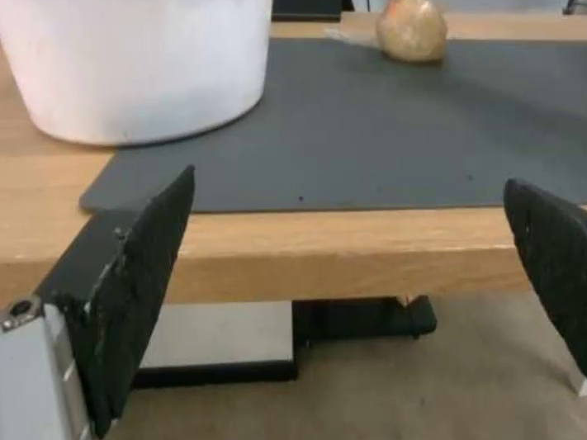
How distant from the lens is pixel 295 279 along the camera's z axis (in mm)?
223

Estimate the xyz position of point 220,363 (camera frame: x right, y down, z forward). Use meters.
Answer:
(-0.201, 0.301, 1.154)

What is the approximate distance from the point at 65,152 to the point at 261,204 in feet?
0.534

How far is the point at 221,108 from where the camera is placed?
1.021ft

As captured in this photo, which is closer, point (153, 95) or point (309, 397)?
point (153, 95)

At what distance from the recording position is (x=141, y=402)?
3.734 ft

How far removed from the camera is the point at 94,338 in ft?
0.269

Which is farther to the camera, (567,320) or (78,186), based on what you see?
(78,186)

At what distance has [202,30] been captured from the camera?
0.889 feet

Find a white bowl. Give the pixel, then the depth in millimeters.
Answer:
(127, 43), 256 millimeters

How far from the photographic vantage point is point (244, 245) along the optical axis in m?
0.222

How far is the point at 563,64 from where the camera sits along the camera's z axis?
48.1 cm

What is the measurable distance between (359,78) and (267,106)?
122 mm

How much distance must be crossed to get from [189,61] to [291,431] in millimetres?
930

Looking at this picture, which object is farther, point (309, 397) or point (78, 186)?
point (309, 397)

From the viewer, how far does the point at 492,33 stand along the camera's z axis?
623 millimetres

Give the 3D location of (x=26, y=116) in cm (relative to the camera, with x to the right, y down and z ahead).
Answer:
(-23.1, -6.8, 35.5)

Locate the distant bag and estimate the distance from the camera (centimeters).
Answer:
(412,26), 44.8 centimeters

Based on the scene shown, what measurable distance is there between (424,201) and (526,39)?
491 millimetres
